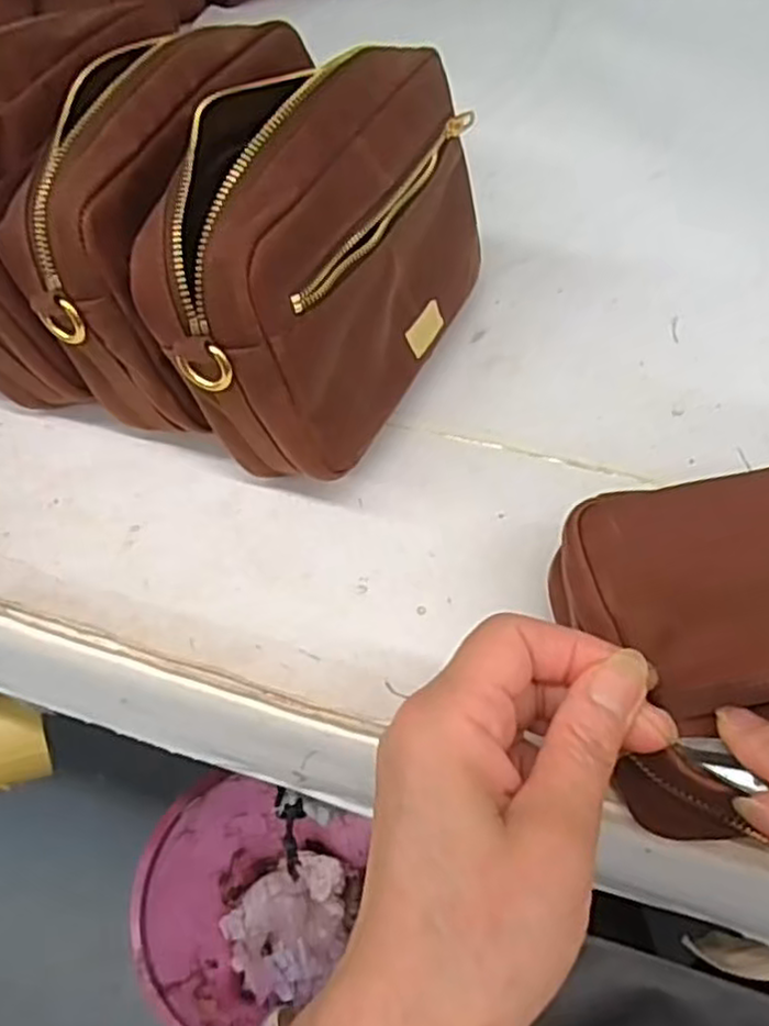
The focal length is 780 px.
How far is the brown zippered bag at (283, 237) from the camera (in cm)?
36.2
